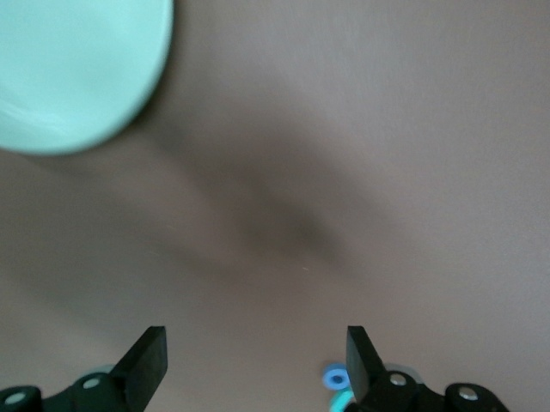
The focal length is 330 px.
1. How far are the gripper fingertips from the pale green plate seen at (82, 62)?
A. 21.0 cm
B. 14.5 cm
A.
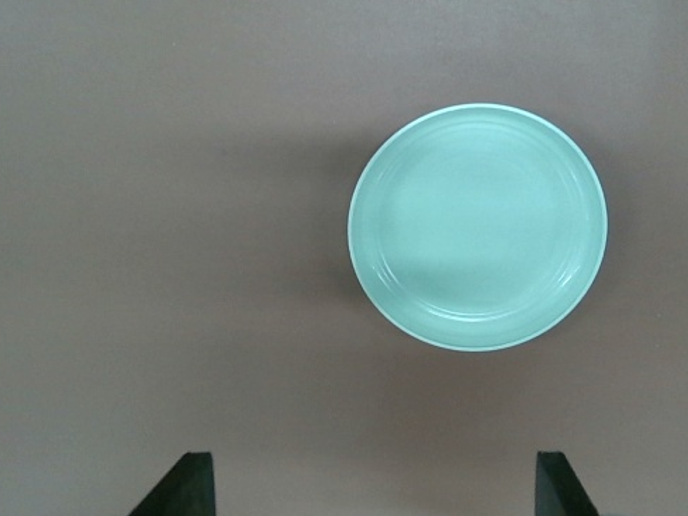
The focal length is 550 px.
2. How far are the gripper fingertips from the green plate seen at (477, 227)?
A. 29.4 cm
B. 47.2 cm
A.
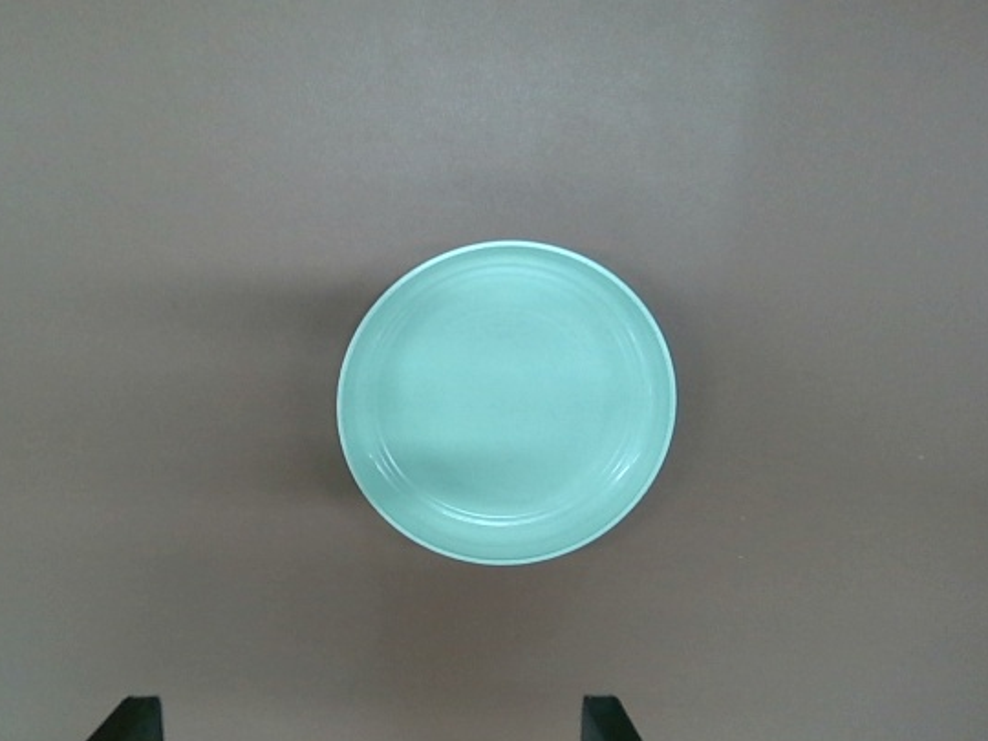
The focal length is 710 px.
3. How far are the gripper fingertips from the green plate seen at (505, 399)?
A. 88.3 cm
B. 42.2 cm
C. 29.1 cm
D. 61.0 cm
C.
